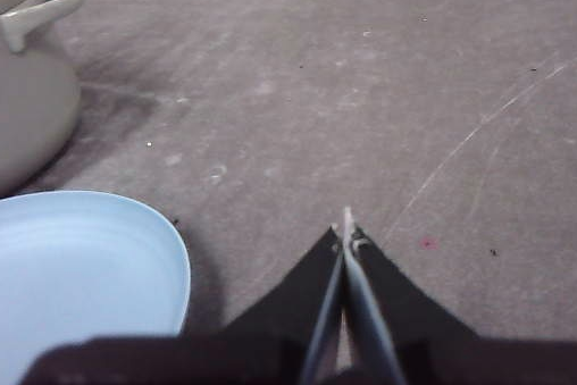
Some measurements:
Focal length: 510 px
Could you work out how far sideways the hand needs to shift to line up with the plate at column 68, row 284?
(1) 5.9 in left
(2) 5.9 in right
1
Tell me how far the end effector's fingertips are from the steamer at column 13, row 78.
(1) 33.0 in
(2) 11.6 in
(3) 6.8 in
(4) 19.5 in
2
how far is the plate at column 68, row 284 in front of gripper along the direction its pointing
(1) 8.6 in
(2) 4.7 in
(3) 16.0 in
2
My hand camera: how far up or down to the plate at column 68, row 284 from my aim?
(1) 4.1 in up
(2) 4.1 in down
2
